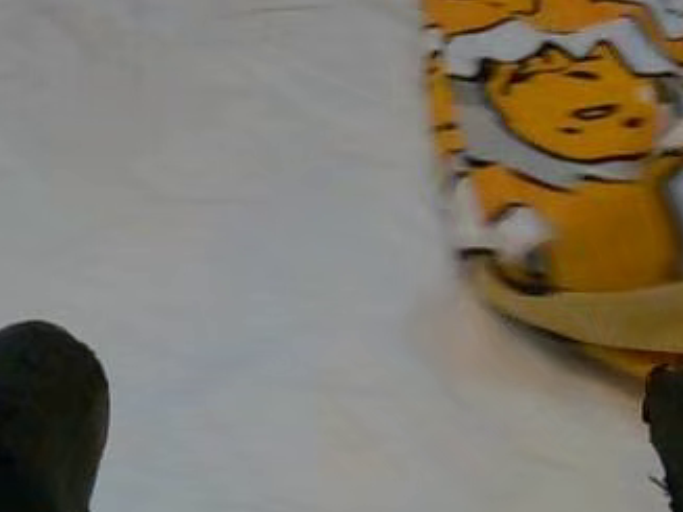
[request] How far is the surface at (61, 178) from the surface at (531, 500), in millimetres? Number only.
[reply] 321
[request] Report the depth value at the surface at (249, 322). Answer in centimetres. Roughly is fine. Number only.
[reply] 38
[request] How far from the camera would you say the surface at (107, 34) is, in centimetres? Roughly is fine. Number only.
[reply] 65
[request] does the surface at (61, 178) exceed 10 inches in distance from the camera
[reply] Yep
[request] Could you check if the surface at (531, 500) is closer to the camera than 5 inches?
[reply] Nope
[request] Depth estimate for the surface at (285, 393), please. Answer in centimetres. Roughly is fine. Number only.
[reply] 34
